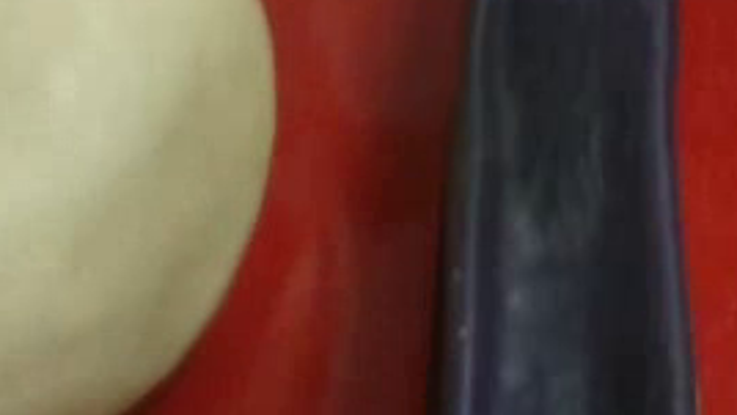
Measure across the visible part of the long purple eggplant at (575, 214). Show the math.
Actual span ≈ 2.7 cm
Endpoints: (448, 219), (681, 210)
Span in the image = sqrt((681 - 448)^2 + (219 - 210)^2) = 233 px
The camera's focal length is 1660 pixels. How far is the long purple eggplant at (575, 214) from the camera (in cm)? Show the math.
Distance from the camera = focal length * actual span / span in the image = 1660 * 2.7 / 233 = 19.2 cm
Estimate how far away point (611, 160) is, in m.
0.193
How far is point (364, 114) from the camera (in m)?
0.265
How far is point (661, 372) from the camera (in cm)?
18.2
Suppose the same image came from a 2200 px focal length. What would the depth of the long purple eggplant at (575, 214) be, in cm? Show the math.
Distance from the camera = focal length * actual span / span in the image = 2200 * 2.7 / 233 = 25.5 cm
